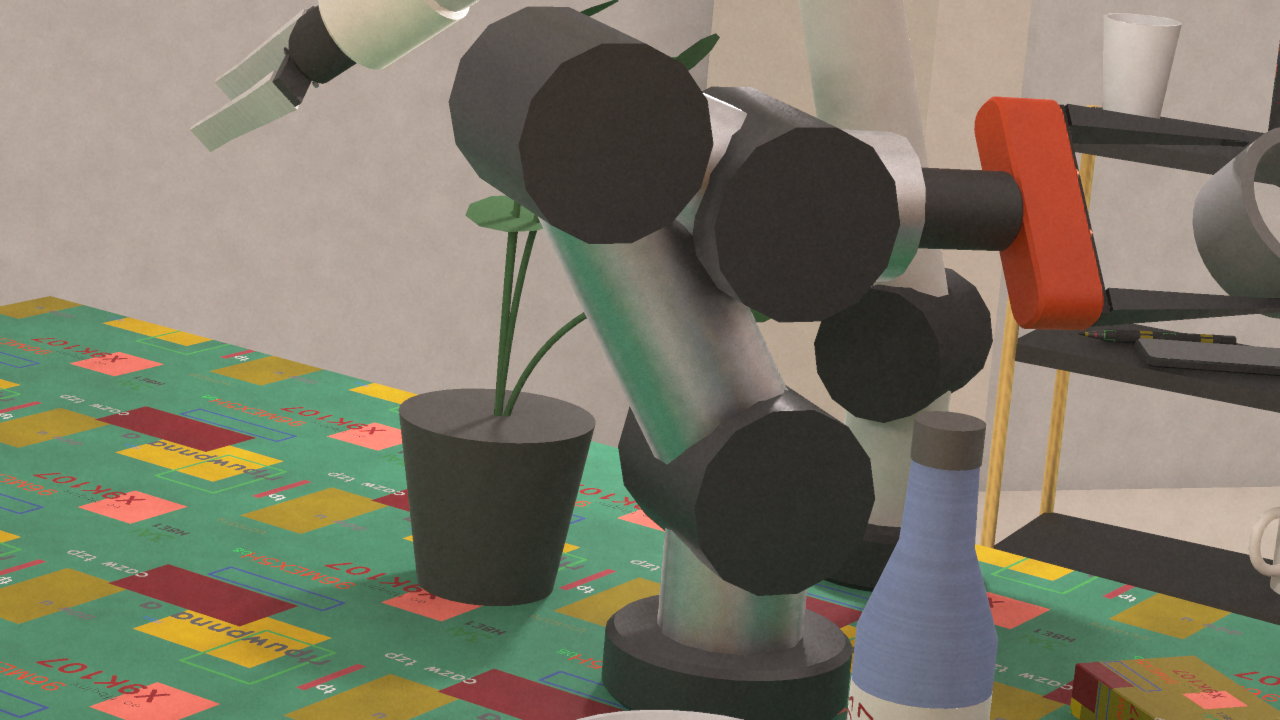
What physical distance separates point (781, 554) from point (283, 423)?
22.83 inches

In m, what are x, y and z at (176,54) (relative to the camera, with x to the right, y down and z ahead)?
(-0.645, -0.425, 4.439)

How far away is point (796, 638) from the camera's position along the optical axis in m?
1.63

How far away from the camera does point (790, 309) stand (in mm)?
1539

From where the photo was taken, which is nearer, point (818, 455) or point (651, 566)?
point (818, 455)

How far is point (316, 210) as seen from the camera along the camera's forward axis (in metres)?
4.56

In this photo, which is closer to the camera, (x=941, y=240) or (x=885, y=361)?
(x=941, y=240)

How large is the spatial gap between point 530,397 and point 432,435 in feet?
0.33

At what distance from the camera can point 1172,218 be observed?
4.99m

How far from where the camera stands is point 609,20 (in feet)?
15.16

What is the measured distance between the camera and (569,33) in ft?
4.95

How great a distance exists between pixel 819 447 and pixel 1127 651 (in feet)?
0.96

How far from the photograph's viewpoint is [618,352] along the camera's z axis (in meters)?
1.57

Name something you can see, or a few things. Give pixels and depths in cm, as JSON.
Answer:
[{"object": "bottle", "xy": [931, 591], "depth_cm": 132.4}]

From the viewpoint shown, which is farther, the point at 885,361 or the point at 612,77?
the point at 885,361

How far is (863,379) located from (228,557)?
37.4 centimetres

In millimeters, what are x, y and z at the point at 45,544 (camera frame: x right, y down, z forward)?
(-336, 104, 1800)

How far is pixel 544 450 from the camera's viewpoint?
1729mm
